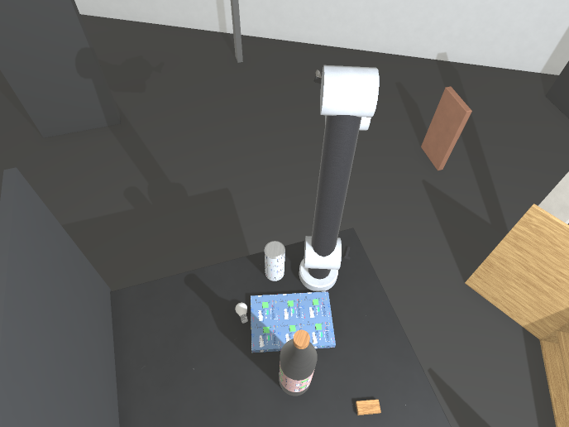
true distance the book at x=289, y=318 to the can at x=274, y=261: 15.5 centimeters.
deeper object, the bottle at x=297, y=364 vs the can at x=274, y=261: The can.
the bulb at x=241, y=311 / the bottle at x=297, y=364 distance: 29.4 centimeters.
the bulb at x=241, y=311 camera distance: 104.5 centimeters.
the book at x=289, y=318 distance from lens: 104.4 centimeters.
the surface at x=271, y=367 depth value: 99.2 centimeters.
lens-to-surface at x=270, y=368 distance: 99.1 centimeters.
the surface at x=271, y=312 camera depth: 105.2 centimeters.
